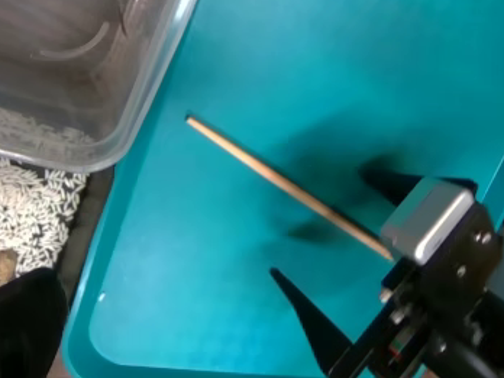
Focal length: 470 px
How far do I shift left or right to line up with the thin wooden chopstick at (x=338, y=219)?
About 3.6 cm to the right.
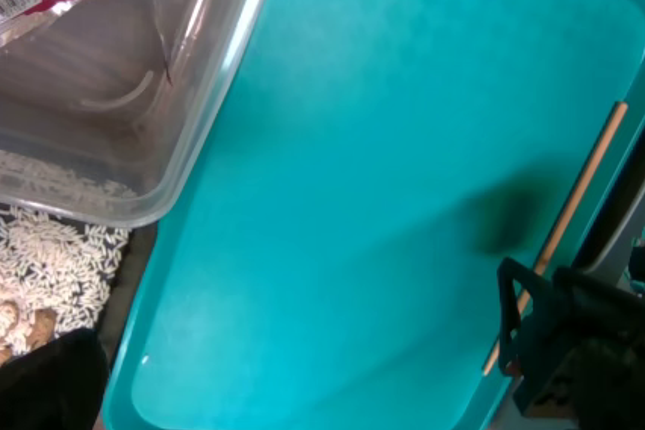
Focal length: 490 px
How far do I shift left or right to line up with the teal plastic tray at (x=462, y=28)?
About 7.7 cm to the right.
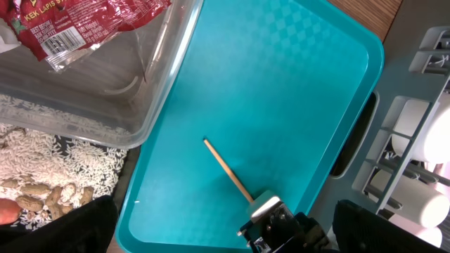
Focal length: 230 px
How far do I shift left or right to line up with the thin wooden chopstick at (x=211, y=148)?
About 1.9 cm to the left.
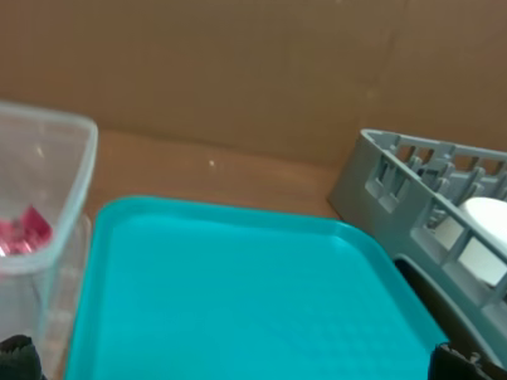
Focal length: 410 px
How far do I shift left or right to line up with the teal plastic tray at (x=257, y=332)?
About 1.8 cm to the right.
